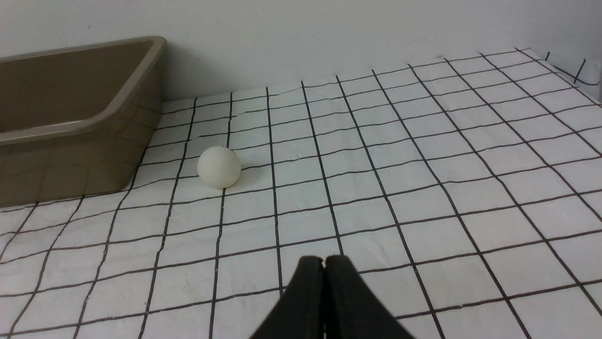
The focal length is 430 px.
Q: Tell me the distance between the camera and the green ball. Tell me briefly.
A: I can't spot any green ball.
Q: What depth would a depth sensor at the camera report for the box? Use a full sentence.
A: The camera sees the box at a depth of 15.3 in.
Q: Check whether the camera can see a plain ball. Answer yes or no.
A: Yes.
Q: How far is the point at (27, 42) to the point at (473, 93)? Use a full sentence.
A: The actual distance between the point at (27, 42) and the point at (473, 93) is close to 22.0 in.
